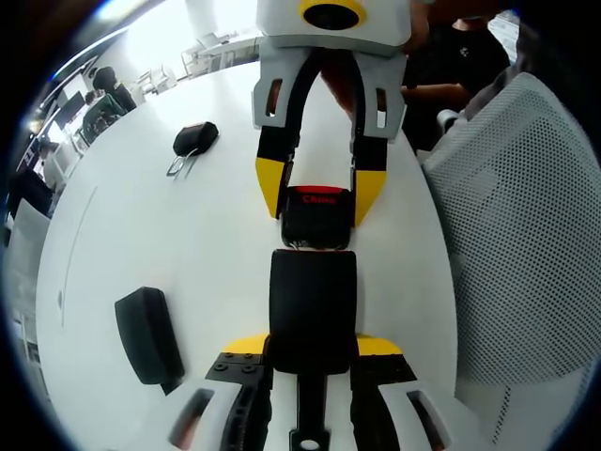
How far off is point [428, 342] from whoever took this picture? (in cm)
11.5
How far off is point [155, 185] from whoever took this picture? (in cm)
17.7
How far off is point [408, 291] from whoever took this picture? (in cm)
13.2
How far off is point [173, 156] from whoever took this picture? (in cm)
19.6
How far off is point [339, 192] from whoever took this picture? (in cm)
14.0
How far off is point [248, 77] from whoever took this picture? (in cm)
29.0
